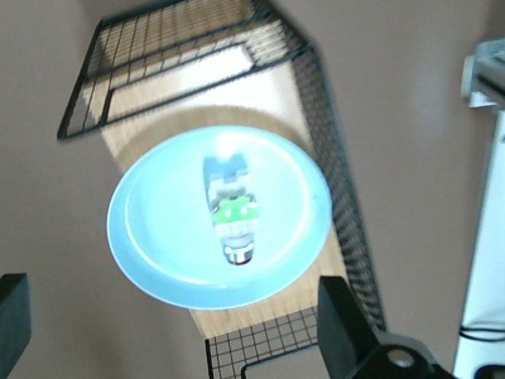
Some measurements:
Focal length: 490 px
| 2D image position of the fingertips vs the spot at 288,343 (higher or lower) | higher |
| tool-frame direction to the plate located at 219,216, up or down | down |
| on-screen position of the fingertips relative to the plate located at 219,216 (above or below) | below |
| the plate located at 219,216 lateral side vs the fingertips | right |
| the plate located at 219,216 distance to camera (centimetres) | 38.2 |
